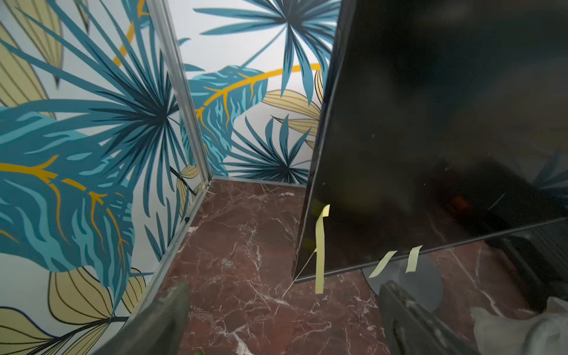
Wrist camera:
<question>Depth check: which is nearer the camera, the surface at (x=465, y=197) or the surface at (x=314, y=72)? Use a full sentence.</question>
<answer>Between the surface at (x=465, y=197) and the surface at (x=314, y=72), the lens is nearest to the surface at (x=465, y=197).</answer>
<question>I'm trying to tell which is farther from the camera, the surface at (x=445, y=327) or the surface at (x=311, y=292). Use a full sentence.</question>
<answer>Of the surface at (x=445, y=327) and the surface at (x=311, y=292), the more distant from the viewpoint is the surface at (x=311, y=292).</answer>
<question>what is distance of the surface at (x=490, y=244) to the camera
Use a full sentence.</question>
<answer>The distance from the camera to the surface at (x=490, y=244) is 586 mm.</answer>
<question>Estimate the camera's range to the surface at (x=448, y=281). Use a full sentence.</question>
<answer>The depth at the surface at (x=448, y=281) is 512 mm.</answer>
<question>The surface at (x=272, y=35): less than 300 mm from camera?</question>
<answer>no</answer>
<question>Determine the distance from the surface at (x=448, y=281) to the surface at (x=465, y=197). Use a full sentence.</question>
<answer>A string stretched from the surface at (x=448, y=281) to the surface at (x=465, y=197) would measure 402 mm.</answer>
